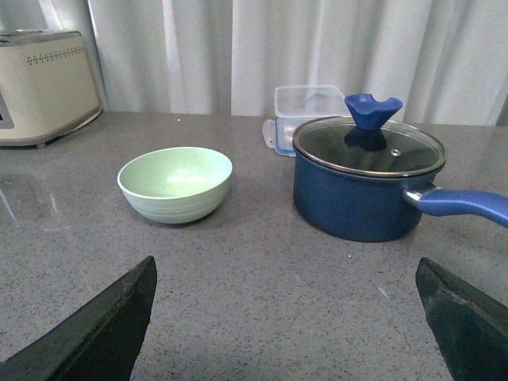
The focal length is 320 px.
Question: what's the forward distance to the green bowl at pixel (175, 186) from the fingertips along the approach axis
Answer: Approx. 30 cm.

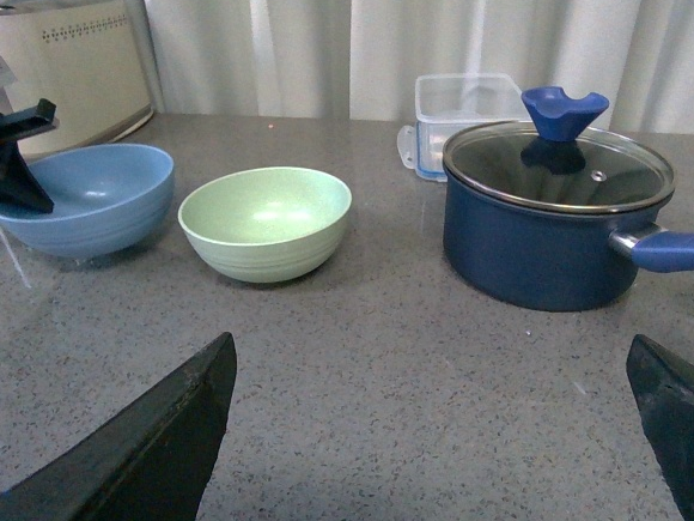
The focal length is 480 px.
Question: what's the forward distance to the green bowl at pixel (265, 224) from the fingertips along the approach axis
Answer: Approx. 31 cm.

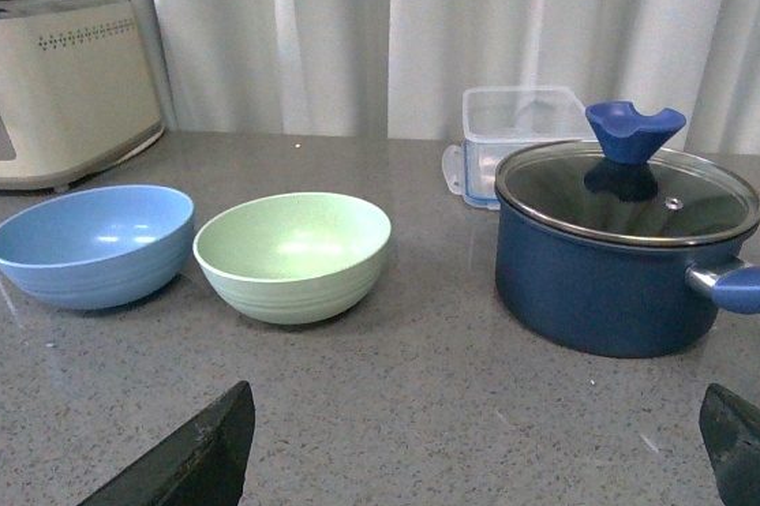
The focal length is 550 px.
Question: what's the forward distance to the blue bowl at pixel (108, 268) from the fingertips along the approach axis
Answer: Approx. 23 cm.

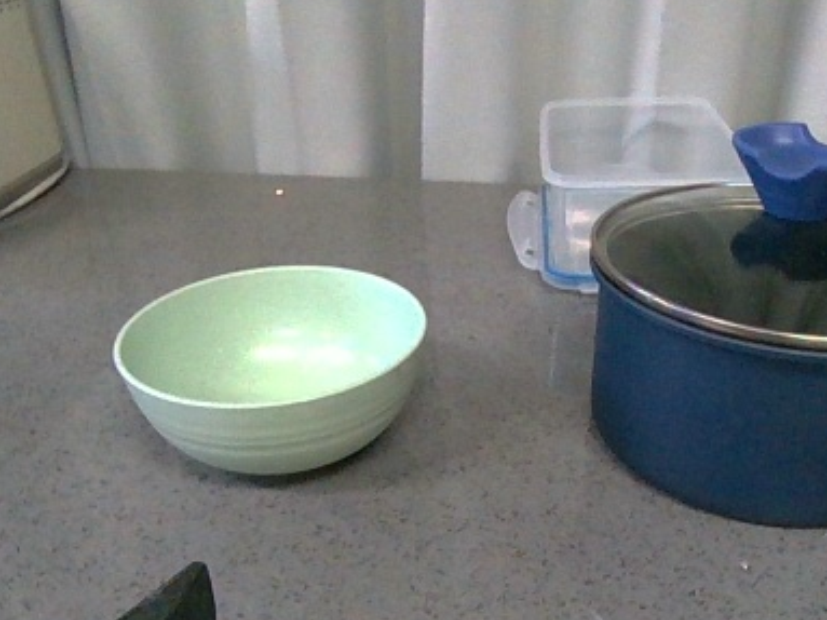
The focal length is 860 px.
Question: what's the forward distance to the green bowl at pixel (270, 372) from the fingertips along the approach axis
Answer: Approx. 30 cm.

